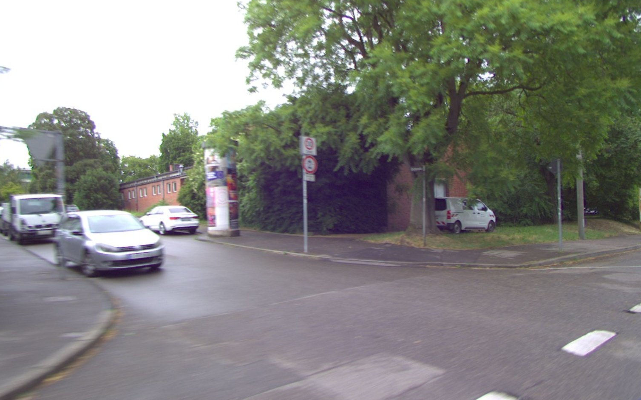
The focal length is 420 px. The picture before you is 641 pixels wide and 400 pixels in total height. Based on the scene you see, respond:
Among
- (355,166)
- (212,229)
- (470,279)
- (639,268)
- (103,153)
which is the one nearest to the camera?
(470,279)

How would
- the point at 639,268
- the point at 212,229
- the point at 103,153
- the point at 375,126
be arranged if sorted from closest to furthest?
the point at 639,268, the point at 375,126, the point at 212,229, the point at 103,153

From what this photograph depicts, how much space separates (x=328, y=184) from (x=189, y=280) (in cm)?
1210

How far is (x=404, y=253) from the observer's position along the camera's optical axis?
1334cm

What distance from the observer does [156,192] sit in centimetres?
4714

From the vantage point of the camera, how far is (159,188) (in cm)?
4698

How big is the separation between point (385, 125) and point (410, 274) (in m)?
6.84

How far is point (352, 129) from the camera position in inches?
655

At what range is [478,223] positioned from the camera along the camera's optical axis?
22728mm

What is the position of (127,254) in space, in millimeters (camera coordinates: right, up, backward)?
(-4377, -1176, -9256)

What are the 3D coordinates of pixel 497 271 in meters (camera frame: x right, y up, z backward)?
(4.30, -1.69, -10.57)

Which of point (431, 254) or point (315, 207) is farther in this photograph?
point (315, 207)

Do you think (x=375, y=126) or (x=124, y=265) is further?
(x=375, y=126)

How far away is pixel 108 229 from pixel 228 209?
8.39 meters

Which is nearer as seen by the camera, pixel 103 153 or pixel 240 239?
pixel 240 239

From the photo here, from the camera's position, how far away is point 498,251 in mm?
14028

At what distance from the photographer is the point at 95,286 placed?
7.61 m

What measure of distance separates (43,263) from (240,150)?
25.3 ft

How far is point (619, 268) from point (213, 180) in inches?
567

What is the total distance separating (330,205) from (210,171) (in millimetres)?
5777

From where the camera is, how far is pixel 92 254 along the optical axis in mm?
9266

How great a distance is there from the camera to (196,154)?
2528cm

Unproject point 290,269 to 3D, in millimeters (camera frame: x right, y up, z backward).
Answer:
(-724, -1616, -10179)
